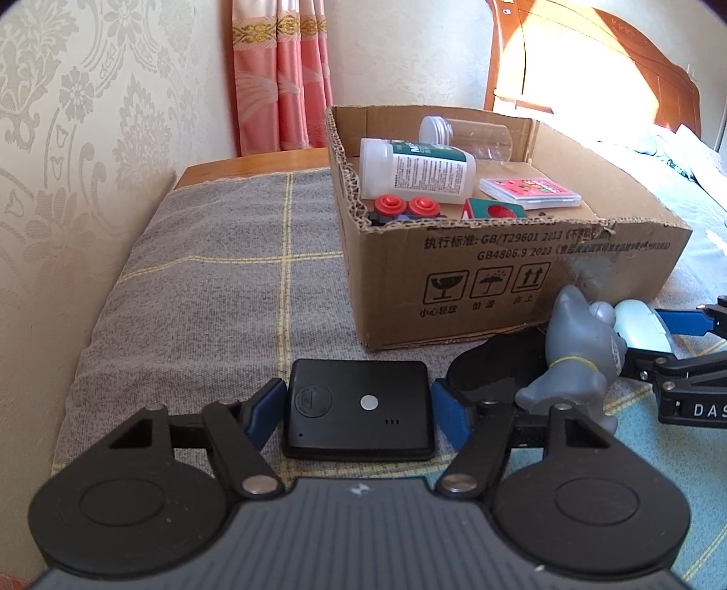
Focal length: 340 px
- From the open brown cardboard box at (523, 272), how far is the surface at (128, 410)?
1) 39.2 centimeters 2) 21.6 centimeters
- 2)
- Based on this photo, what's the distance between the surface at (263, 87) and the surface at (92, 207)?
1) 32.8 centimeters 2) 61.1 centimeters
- 2)
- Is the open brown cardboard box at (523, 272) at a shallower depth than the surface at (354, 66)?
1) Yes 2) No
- 1)
